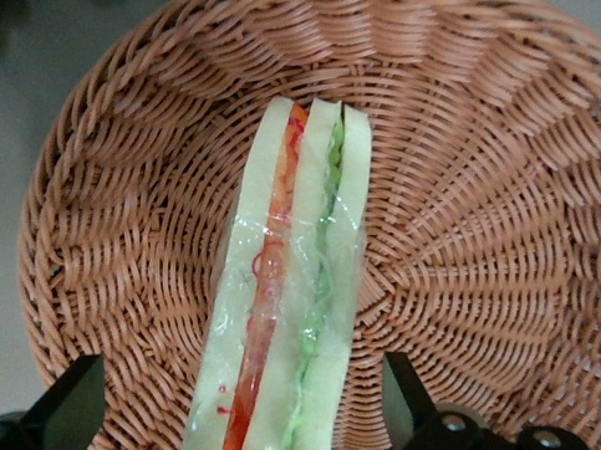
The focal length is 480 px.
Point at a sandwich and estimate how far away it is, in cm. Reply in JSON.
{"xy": [290, 298], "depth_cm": 16.4}
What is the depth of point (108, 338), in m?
0.24
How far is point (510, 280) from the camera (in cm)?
23.4
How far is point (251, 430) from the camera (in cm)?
14.2
